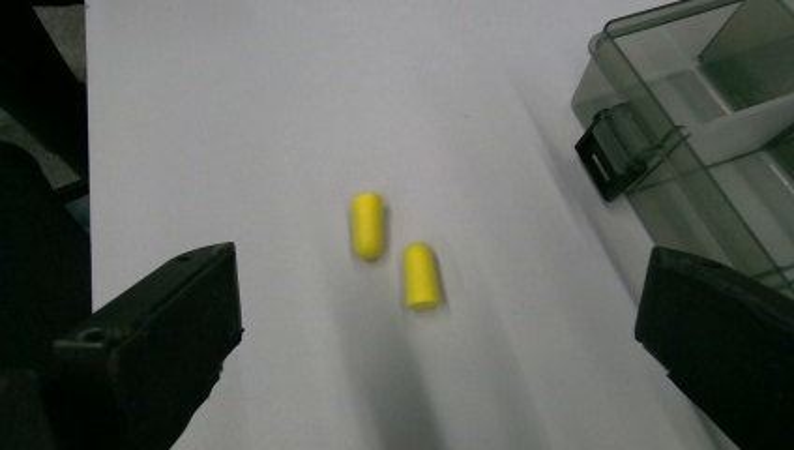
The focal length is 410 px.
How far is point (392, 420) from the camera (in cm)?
13.8
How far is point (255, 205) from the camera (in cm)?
17.5
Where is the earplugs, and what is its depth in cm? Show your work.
Location: (367, 225)
Edges: (367, 194), (367, 259)
Size in the image = 259 - 194 = 65 px
Real size ~ 2.5 cm
Distance from the camera = focal length * real size / size in the image = 410 * 2.5 / 65 = 15.8 cm
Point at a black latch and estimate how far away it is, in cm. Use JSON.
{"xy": [613, 156], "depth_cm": 14.6}
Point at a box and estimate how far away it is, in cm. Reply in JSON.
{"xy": [710, 132], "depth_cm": 13.0}
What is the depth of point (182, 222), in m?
0.175
